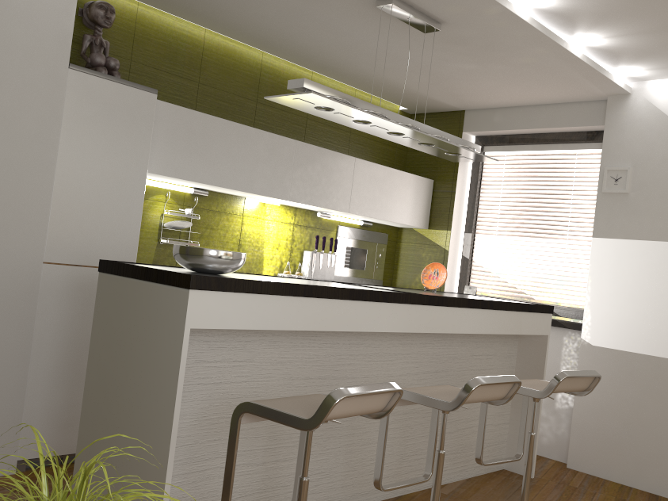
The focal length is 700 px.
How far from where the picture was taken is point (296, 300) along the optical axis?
2.93 meters

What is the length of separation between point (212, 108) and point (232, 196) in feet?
2.05

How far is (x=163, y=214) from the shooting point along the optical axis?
4532mm

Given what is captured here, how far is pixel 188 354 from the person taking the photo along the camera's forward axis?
110 inches

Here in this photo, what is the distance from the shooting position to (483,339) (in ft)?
14.7

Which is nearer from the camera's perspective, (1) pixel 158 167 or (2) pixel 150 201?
(1) pixel 158 167

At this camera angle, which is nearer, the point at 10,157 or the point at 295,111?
the point at 10,157

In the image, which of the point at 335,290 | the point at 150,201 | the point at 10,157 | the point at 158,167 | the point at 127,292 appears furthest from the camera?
the point at 150,201

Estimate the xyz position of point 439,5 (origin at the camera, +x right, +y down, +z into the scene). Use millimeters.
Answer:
(559, -1305, 3748)

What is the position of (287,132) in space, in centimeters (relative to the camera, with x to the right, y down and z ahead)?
(-35, -89, 529)

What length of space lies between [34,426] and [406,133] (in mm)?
2469

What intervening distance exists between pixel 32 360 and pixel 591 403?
12.1 feet

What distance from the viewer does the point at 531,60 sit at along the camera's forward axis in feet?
14.8

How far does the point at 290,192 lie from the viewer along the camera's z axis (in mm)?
4900

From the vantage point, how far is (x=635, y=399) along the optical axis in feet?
15.7

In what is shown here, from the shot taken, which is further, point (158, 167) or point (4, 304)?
point (158, 167)

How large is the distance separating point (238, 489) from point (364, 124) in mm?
1924

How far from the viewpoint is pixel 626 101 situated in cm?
502

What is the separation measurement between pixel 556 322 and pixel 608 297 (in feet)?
1.46

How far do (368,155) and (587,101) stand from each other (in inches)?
69.7

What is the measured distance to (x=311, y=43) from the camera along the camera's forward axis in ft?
15.3

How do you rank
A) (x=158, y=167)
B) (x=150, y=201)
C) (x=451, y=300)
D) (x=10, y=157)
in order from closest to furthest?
(x=10, y=157) → (x=451, y=300) → (x=158, y=167) → (x=150, y=201)

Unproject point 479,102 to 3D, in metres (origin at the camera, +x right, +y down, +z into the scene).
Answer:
(1.18, -1.19, 5.71)
